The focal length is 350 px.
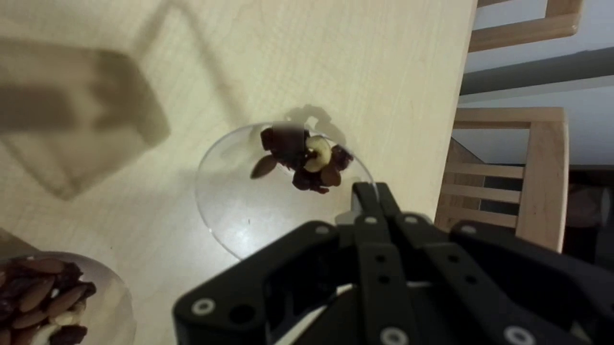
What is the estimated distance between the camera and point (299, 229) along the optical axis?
12.1 centimetres

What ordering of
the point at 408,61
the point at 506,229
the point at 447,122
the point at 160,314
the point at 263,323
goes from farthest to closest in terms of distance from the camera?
the point at 506,229
the point at 447,122
the point at 408,61
the point at 160,314
the point at 263,323

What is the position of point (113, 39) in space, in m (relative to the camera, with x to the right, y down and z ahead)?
(-0.135, -0.093, 0.244)

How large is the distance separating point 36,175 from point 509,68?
5.196 feet

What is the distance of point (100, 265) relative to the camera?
0.24 m

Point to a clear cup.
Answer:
(230, 201)

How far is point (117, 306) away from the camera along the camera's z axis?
0.25m

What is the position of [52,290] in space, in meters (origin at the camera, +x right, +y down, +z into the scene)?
(-0.142, 0.065, 0.195)

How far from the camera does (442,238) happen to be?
118 mm

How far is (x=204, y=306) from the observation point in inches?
3.37

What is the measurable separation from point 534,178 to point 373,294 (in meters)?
0.67

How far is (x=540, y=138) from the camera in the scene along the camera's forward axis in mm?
626

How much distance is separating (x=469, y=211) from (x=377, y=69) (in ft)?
1.22

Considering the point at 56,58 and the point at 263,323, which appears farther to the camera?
the point at 56,58

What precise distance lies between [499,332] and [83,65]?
26.9cm

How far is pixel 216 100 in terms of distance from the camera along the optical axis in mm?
295

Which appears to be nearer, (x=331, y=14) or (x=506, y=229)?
(x=331, y=14)

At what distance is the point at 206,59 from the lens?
28.8 centimetres
